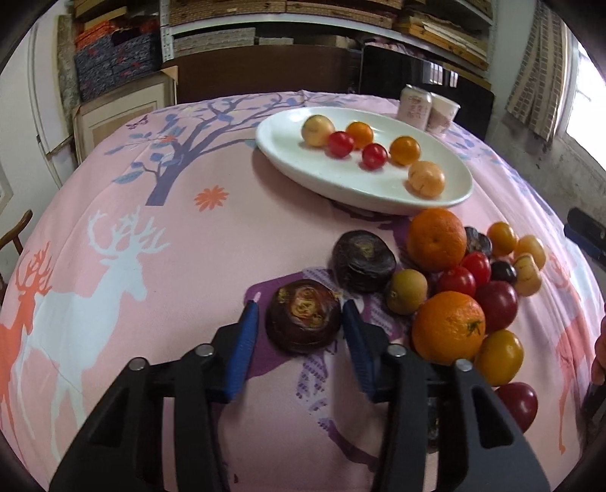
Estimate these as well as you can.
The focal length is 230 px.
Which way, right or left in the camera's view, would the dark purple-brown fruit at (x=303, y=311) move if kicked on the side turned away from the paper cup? Right.
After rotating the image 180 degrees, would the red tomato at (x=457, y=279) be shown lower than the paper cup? No.
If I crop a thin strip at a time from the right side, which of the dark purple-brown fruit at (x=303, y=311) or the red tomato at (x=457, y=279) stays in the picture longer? The dark purple-brown fruit.
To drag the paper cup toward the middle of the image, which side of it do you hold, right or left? Left.
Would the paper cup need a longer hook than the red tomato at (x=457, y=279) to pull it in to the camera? Yes.
